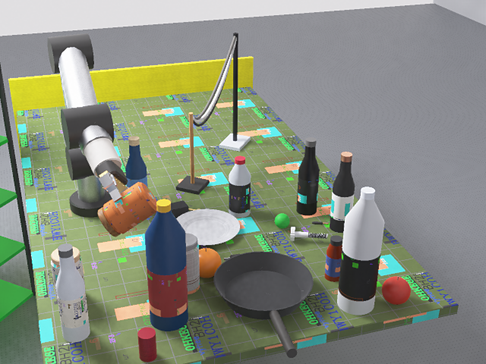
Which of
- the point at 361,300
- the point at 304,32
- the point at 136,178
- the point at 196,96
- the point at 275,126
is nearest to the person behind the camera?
the point at 361,300

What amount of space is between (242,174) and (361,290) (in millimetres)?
526

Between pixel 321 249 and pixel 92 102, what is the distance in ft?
2.34

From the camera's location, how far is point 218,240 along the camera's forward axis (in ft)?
6.16

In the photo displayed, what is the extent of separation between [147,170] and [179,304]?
804 mm

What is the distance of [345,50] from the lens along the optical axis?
17.726 ft

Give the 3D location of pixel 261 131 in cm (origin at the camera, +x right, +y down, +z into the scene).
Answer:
(6.8, -18.6, 254.8)

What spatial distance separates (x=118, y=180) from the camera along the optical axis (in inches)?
62.70

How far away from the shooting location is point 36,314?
2.55m

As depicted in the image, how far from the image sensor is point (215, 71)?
9.447 feet

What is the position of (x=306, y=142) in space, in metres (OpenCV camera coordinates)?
(0.177, -0.109, 1.936)

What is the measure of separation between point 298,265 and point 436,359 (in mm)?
906

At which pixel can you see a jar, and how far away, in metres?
(127, 209), 1.524 metres

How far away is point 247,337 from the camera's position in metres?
1.55

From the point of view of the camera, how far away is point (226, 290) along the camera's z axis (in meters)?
1.70

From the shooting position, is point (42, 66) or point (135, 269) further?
point (42, 66)

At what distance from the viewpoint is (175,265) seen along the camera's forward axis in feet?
4.89

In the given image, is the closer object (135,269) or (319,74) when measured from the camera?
(135,269)
